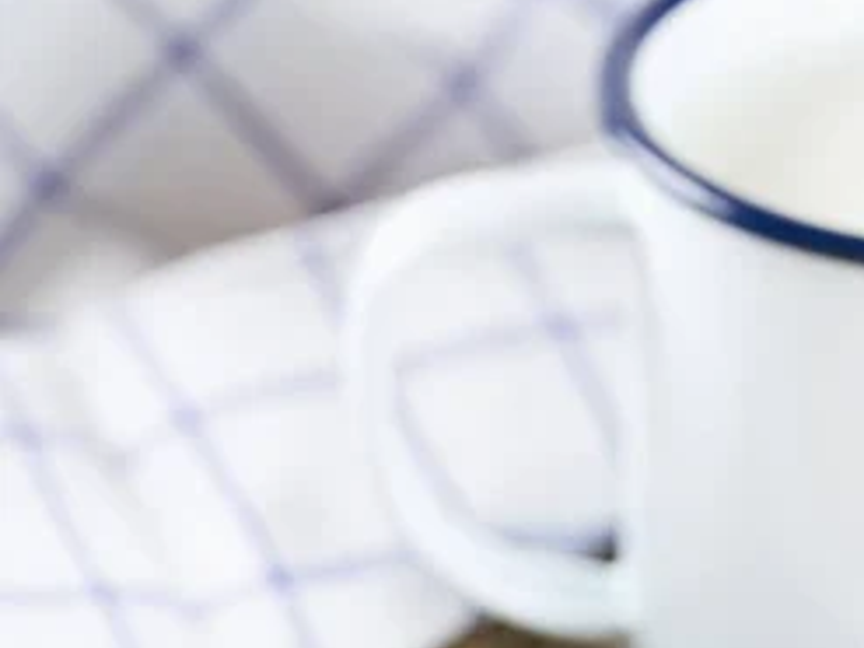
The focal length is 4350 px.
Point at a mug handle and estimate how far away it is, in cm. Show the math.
Pixel: (372, 390)
Edge pixels: (459, 176), (501, 618)
Size in the image = √((501 - 459)² + (618 - 176)²) = 444 px
True size ≈ 4.9 cm
Depth = focal length · true size / size in the image = 4350 · 4.9 / 444 = 48.0 cm
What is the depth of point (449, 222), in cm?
46.9
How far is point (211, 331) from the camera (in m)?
0.523
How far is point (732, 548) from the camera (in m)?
0.464
